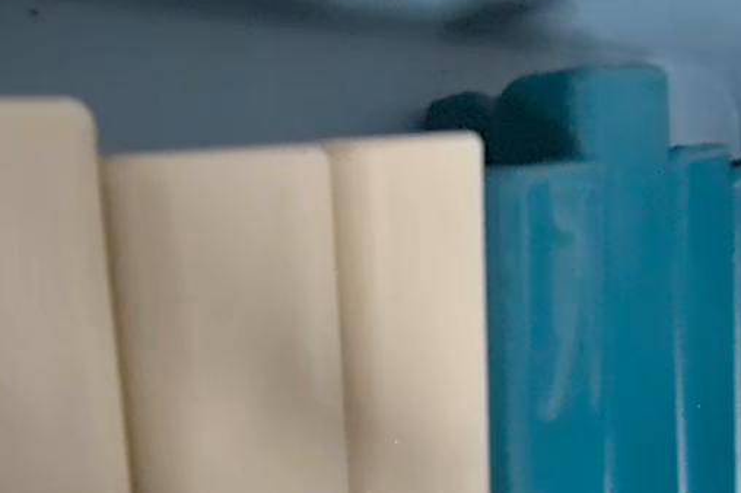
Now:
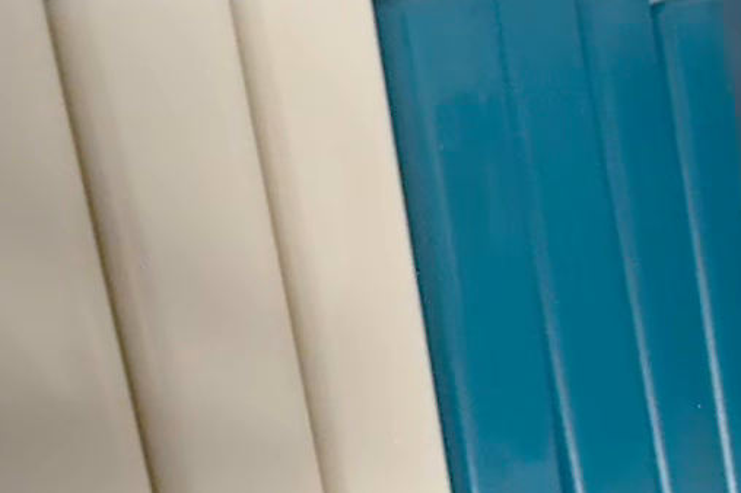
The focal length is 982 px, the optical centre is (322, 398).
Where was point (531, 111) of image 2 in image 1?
[620, 294]
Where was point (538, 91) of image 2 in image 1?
[629, 271]
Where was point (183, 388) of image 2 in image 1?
out of view
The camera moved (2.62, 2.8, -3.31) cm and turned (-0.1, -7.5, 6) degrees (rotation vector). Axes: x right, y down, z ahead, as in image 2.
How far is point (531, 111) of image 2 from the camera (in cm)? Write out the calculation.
Same point in image 1: (620, 294)
Lens distortion: small, but non-square pixels can throw off triangulation
Estimated depth ≈ 18.0 cm
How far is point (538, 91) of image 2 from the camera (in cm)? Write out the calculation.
Same point in image 1: (629, 271)
Lens distortion: small, but non-square pixels can throw off triangulation
Estimated depth ≈ 18.1 cm
